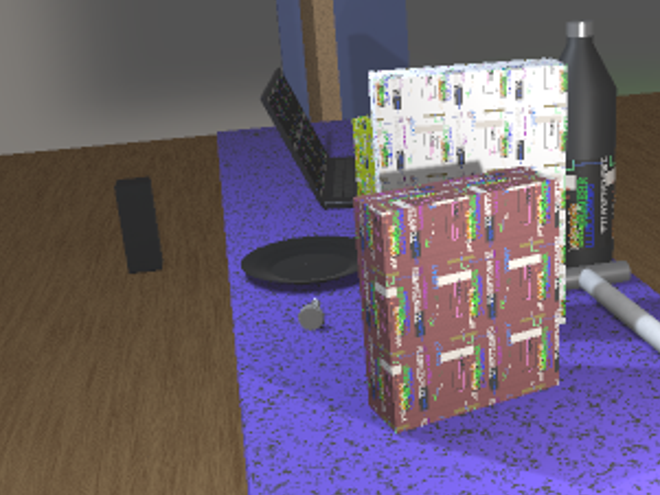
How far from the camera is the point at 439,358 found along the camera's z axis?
0.831 meters

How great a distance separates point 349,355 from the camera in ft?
3.278

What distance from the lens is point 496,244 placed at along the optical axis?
821 mm

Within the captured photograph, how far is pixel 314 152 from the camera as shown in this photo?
1.682 meters

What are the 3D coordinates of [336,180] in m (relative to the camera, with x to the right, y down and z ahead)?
(0.013, -0.118, 1.653)

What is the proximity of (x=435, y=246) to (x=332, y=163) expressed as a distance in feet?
3.291

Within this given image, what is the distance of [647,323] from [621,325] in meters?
0.058

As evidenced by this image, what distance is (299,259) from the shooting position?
1.297 meters

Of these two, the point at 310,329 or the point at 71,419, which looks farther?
the point at 71,419

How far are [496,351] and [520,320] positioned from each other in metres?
0.036

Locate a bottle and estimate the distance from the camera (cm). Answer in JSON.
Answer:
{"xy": [588, 150], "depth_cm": 109.1}

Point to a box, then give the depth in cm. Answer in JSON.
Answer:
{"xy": [459, 294], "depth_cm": 82.0}

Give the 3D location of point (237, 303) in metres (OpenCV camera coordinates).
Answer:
(-0.114, 0.069, 1.172)

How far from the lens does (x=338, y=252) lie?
4.278ft

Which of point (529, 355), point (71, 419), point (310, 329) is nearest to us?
point (529, 355)

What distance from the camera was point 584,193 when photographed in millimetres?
1108

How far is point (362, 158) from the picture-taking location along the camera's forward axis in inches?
50.89

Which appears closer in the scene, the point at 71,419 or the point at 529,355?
the point at 529,355

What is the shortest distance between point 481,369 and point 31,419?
1747mm

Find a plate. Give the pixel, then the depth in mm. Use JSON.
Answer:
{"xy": [303, 259], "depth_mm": 1295}

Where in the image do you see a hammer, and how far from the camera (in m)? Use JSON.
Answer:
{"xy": [645, 325], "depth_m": 0.954}
